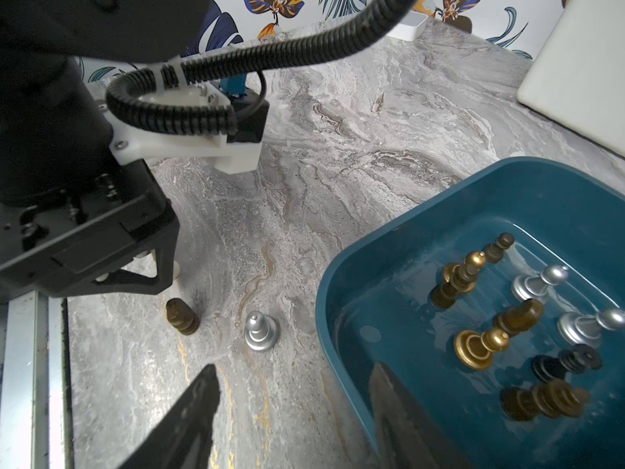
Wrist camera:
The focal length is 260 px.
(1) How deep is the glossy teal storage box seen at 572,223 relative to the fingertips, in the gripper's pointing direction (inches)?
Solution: roughly 5.4 inches
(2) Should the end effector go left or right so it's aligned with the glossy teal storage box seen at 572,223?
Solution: right
